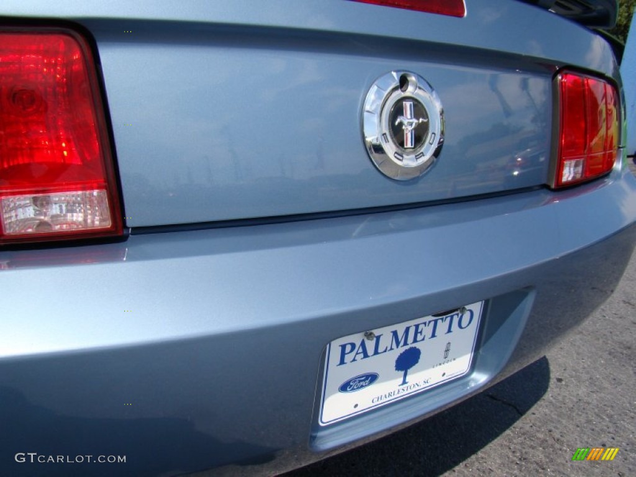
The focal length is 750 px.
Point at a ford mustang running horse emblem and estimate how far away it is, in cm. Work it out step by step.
Position in the image: (408, 124)
Opposite edges: (408, 101), (409, 148)
Size in pixels = √((409 - 408)² + (148 - 101)²) = 47 px
Actual size ≈ 6.7 cm
Depth = focal length · actual size / size in pixels = 750 · 6.7 / 47 = 106.9 cm
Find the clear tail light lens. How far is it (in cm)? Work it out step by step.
Position in the image: (586, 128)
Opposite edges: (582, 181), (588, 76)
Size in pixels = √((588 - 582)² + (181 - 76)²) = 105 px
Actual size ≈ 18.8 cm
Depth = focal length · actual size / size in pixels = 750 · 18.8 / 105 = 134.3 cm
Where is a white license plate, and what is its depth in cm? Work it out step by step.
Position in the image: (396, 363)
Opposite edges: (322, 394), (477, 327)
Size in pixels = √((477 - 322)² + (394 - 327)²) = 169 px
Actual size ≈ 25.6 cm
Depth = focal length · actual size / size in pixels = 750 · 25.6 / 169 = 113.6 cm
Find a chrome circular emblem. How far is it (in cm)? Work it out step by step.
Position in the image: (403, 125)
Opposite edges: (399, 71), (405, 179)
Size in pixels = √((405 - 399)² + (179 - 71)²) = 108 px
Actual size ≈ 15.5 cm
Depth = focal length · actual size / size in pixels = 750 · 15.5 / 108 = 107.6 cm
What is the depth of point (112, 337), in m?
0.872
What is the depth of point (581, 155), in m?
1.340
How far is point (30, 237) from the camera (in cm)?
91.1
